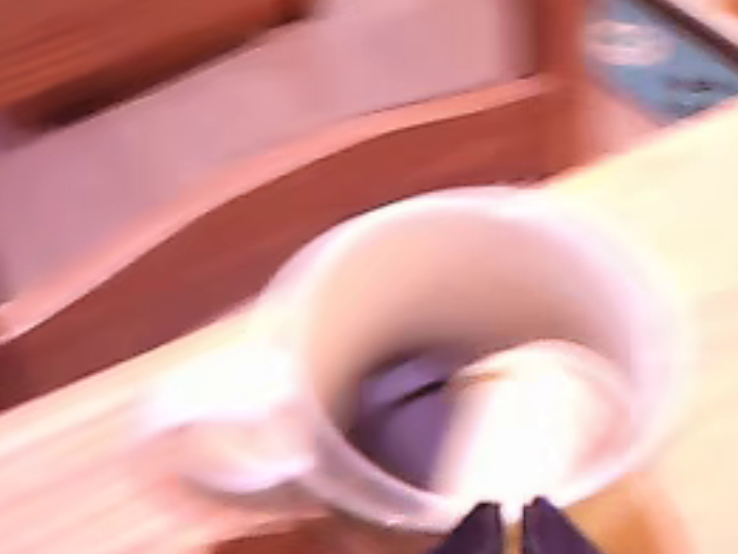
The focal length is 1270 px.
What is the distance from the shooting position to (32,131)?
4.661ft

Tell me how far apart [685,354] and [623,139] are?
1063 mm

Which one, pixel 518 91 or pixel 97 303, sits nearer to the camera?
pixel 97 303

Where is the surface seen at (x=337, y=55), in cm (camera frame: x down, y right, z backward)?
(-25.9, -3.6, -148.8)

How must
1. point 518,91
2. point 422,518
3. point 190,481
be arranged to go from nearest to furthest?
point 422,518, point 190,481, point 518,91

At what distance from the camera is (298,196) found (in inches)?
21.74

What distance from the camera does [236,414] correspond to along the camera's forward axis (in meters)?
0.26

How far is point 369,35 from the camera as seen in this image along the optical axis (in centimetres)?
150.8

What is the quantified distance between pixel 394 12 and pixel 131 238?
1.05 m

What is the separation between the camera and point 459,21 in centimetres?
152.2

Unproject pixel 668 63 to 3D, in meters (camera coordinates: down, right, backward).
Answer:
(-0.247, 0.346, -1.453)

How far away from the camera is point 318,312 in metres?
0.27

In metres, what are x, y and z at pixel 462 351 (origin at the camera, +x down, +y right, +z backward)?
(0.018, 0.022, -0.302)

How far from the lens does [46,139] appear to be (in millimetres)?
1414

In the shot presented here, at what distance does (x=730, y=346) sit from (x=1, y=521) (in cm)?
19.6

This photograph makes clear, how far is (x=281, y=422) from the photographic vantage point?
25.0cm

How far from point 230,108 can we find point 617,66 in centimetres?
44.6

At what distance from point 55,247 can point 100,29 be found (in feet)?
2.91

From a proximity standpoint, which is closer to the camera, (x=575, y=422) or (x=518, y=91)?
(x=575, y=422)

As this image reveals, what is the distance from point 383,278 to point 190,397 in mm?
51

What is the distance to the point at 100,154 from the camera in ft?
4.58

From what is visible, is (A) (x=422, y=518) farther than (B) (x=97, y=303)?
No

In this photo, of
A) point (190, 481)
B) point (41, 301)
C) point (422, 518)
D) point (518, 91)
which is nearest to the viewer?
point (422, 518)
